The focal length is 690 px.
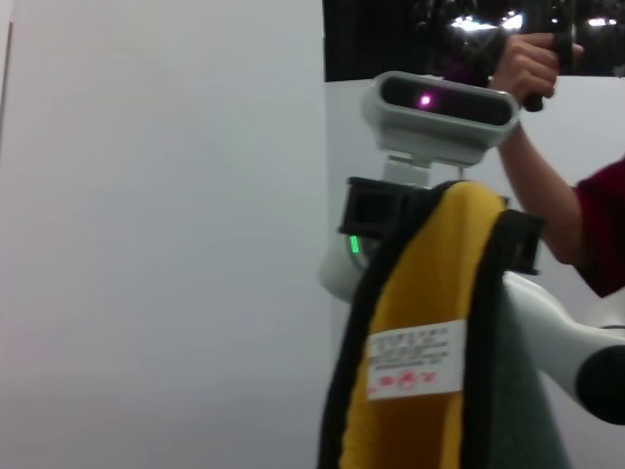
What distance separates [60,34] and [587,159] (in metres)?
1.123

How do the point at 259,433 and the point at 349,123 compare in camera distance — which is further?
the point at 349,123

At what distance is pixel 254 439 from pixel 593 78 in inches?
47.59

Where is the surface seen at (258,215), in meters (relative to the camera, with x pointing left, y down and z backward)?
(0.066, -0.024, -0.839)

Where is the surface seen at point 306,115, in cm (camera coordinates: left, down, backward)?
(0.7, -15.2, -87.8)

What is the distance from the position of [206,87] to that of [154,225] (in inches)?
7.60

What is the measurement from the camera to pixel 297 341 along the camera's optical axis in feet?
2.630

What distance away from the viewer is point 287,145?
34.10 inches

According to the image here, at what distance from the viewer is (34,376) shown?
2.527ft

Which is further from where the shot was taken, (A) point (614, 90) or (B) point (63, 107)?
(A) point (614, 90)

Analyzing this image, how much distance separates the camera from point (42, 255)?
80.8 cm

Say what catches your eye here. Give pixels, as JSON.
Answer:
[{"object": "white care label", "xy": [415, 362]}]

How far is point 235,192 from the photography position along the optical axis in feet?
2.772

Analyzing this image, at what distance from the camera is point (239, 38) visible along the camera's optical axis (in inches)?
35.45

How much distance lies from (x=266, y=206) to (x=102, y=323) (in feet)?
0.777

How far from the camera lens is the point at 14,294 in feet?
2.602

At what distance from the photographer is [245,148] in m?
0.861
